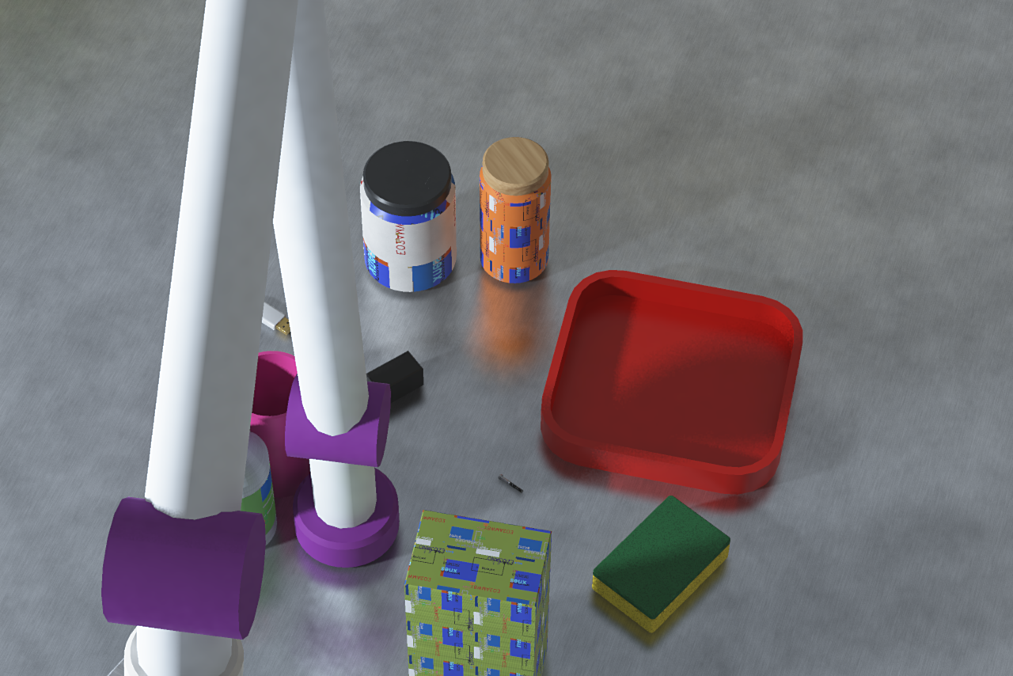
[INFO] camera proximity the jar seen at 408,216 vs the box seen at 477,598: the box
[INFO] depth to the block seen at 399,375: 208 cm
[INFO] depth to the sponge seen at 661,563: 197 cm
[INFO] the spot at 546,618 z-depth: 190 cm
[INFO] d_depth(the spot at 626,112, the spot at 121,653): 34 cm
